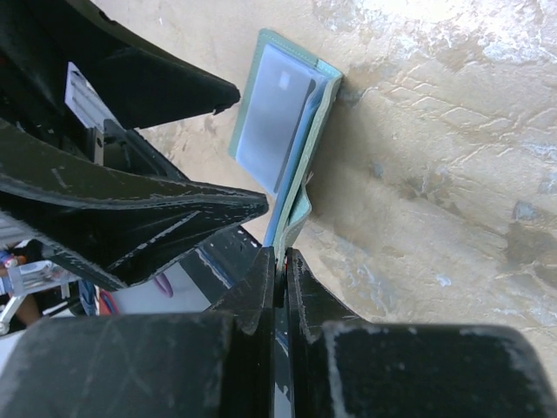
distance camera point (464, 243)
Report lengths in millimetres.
170mm
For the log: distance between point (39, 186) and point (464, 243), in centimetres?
17.8cm
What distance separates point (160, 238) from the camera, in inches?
6.4in
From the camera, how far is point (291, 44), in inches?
8.9in
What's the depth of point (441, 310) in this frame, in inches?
7.3in
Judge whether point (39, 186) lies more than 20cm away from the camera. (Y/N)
N
